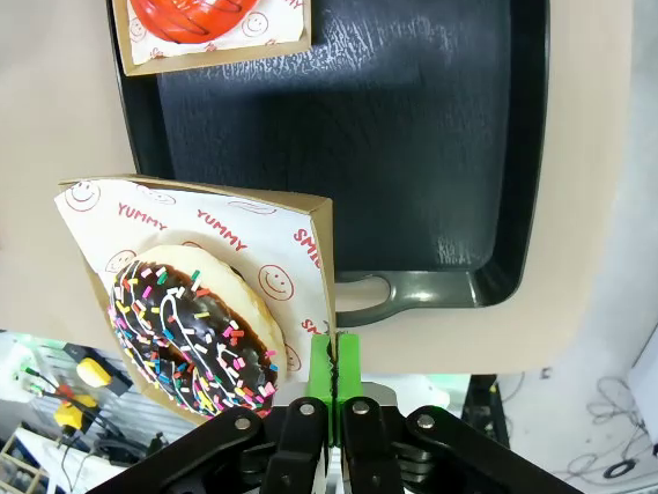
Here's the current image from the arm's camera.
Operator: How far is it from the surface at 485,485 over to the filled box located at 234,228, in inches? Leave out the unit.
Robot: 4.5
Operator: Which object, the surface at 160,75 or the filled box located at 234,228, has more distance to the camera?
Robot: surface at 160,75
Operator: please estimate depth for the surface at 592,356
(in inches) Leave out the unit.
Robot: 58.1
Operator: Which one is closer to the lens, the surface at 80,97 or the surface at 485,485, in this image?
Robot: surface at 485,485
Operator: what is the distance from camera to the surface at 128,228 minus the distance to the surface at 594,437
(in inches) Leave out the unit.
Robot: -63.2
